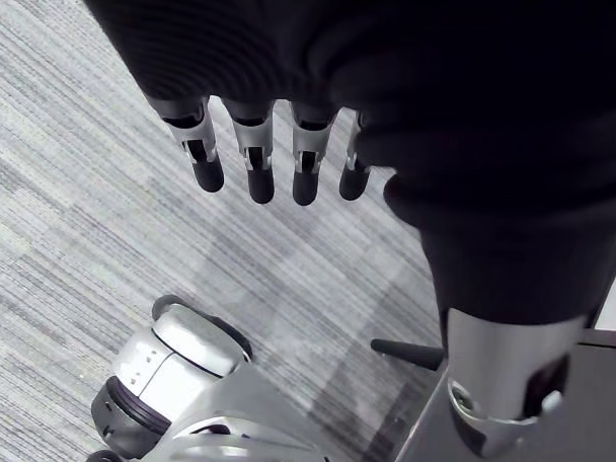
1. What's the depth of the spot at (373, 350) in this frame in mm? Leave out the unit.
631
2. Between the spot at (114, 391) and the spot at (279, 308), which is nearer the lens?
spot at (114, 391)
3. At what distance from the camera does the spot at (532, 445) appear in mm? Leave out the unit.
236
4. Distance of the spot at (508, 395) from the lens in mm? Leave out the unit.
66
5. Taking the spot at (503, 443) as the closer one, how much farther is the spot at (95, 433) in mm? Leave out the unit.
431
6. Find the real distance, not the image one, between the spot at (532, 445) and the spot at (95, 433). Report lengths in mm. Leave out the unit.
619
